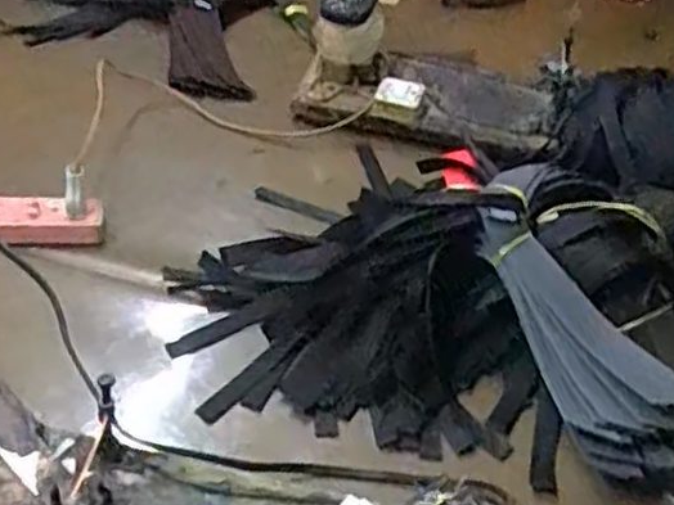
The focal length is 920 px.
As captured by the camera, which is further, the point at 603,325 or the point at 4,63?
the point at 4,63

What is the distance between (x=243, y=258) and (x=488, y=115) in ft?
1.15

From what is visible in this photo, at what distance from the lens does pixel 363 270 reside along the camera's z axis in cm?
73.8

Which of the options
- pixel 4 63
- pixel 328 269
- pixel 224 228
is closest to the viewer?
pixel 328 269

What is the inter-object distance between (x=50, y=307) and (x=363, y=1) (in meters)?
0.47

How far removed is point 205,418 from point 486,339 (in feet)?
0.74

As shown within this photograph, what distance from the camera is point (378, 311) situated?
73.5 cm

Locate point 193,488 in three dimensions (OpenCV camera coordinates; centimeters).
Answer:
(-9.3, 15.4, 61.3)

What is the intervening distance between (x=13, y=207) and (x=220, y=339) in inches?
8.89

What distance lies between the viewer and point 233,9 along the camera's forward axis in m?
1.15

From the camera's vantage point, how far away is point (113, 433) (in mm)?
627

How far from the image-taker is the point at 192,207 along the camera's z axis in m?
0.88

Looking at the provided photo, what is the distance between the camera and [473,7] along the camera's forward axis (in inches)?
49.30

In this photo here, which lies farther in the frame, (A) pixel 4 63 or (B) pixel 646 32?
(B) pixel 646 32

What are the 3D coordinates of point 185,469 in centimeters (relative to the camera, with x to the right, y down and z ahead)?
(-10.0, 14.4, 62.2)

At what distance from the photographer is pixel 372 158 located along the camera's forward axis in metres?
0.98

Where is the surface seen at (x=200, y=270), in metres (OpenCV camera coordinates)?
(-0.117, 0.015, 0.790)

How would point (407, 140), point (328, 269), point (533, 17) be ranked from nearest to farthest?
point (328, 269)
point (407, 140)
point (533, 17)

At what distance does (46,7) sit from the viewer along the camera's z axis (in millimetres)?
1167

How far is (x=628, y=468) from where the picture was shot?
2.071ft

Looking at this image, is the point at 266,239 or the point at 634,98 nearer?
the point at 266,239

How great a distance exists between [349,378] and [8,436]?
0.802 ft

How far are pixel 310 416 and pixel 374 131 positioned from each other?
38.3 centimetres
